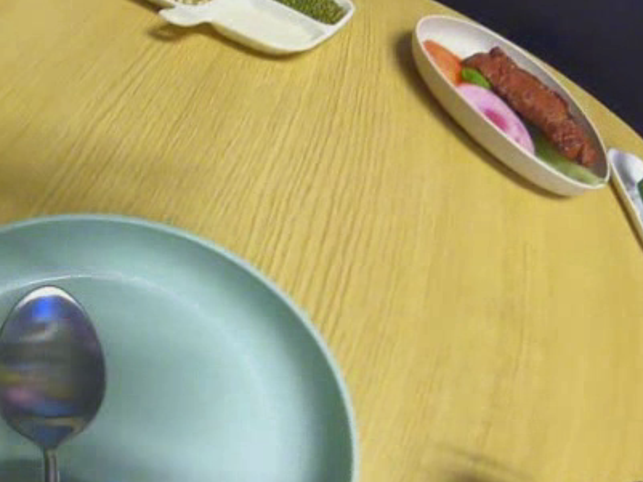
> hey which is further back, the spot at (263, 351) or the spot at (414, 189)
The spot at (414, 189)
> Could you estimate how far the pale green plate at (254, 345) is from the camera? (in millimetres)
Roughly 206 millimetres
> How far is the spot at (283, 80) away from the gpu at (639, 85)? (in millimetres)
I don't see any gpu in this image.
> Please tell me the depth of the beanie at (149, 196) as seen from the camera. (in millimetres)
I don't see any beanie in this image.
